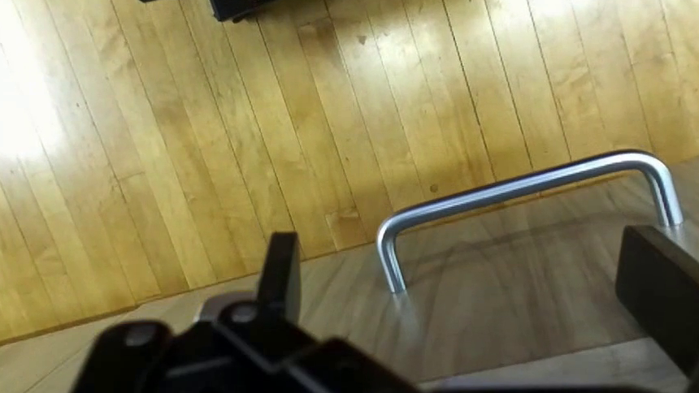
Q: Give me the range from the camera to the floor seen at (310,144).
A: Approx. 39.0 in
Q: How far away from the viewer does the spot at pixel (7,134) sit?
A: Approx. 43.2 in
Q: How much is the distance from the spot at pixel (7,134) to the floor seen at (310,144)?
A: Approx. 22.8 in
Q: distance camera the spot at pixel (18,180)
A: Approx. 43.9 in
Q: Report the depth value at the spot at pixel (381,161).
A: Approx. 38.2 in
